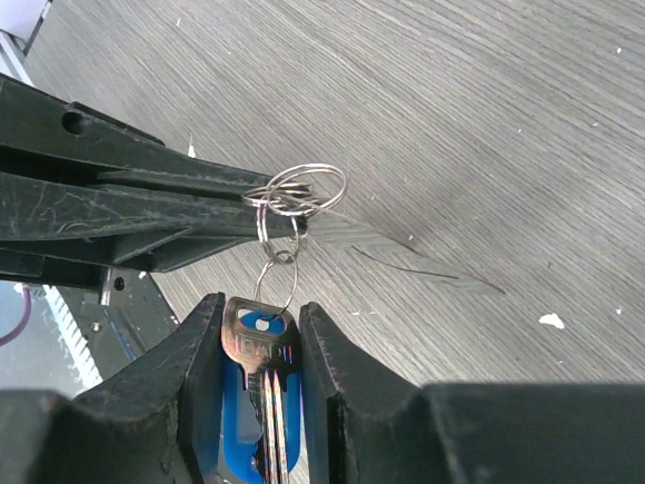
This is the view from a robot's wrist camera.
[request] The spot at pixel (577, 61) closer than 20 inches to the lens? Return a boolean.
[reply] True
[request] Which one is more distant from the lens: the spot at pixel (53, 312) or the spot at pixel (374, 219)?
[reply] The spot at pixel (53, 312), it's more distant.
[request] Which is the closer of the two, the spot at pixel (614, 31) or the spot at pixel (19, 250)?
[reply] That would be the spot at pixel (19, 250).
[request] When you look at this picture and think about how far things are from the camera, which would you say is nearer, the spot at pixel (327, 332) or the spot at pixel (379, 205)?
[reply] It looks like the spot at pixel (327, 332) is nearer.
